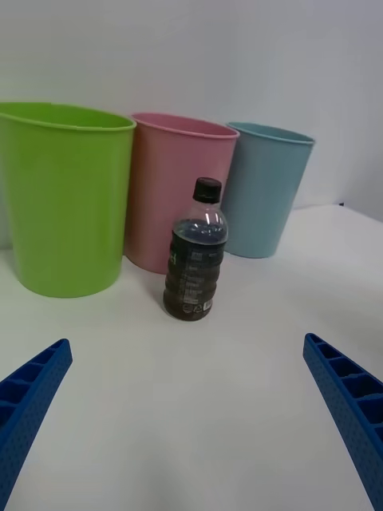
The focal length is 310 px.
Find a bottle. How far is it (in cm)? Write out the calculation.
Pixel: (195, 260)
Endpoints: (183, 319), (211, 177)
Span in pixels = √((211 − 183)² + (319 − 177)²) = 145 px
True span ≈ 18.5 cm
Depth = focal length × true span ÷ span in pixels = 310 × 18.5 ÷ 145 = 39.6 cm
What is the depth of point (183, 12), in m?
0.481
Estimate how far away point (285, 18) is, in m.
0.587
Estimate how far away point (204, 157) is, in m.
0.420
